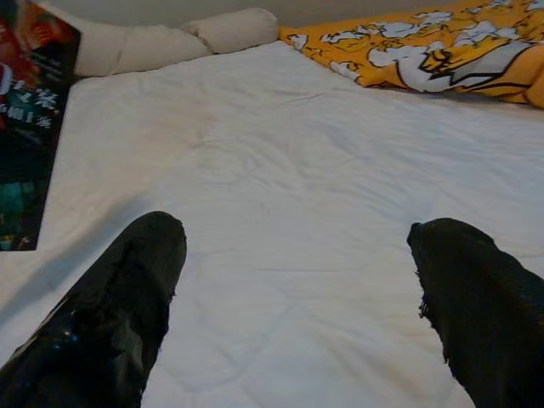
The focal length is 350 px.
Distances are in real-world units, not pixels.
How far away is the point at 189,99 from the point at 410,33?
0.629 metres

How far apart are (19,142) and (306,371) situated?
0.289 m

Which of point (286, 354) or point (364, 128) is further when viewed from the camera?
point (364, 128)

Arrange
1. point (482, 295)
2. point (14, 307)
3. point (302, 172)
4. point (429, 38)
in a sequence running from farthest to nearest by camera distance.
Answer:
point (429, 38), point (302, 172), point (14, 307), point (482, 295)

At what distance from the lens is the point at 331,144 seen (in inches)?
20.30

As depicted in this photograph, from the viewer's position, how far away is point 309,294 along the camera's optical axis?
0.988 feet

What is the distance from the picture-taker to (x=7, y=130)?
0.273 metres

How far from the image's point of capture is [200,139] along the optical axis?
1.939 feet

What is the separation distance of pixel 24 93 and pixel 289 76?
24.46 inches

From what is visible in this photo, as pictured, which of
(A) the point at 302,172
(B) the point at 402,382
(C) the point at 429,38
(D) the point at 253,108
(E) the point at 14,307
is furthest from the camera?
(C) the point at 429,38

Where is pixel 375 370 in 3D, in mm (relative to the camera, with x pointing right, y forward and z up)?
(73, 247, -121)

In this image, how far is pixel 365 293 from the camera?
0.966 feet

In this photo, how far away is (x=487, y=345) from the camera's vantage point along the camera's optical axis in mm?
69

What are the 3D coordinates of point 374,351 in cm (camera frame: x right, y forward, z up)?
(7.5, 25.6, -11.1)

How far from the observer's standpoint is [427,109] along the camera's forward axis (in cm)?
56.6

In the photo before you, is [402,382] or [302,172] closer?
[402,382]

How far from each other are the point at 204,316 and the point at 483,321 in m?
0.257

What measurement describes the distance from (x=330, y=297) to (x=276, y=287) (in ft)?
0.159

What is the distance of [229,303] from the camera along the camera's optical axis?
30.2 centimetres

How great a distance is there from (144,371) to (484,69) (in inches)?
24.60

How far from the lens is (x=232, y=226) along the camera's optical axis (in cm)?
38.8

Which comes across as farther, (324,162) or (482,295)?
(324,162)

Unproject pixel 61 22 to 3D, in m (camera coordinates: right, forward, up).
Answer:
(-0.177, 0.287, 0.150)
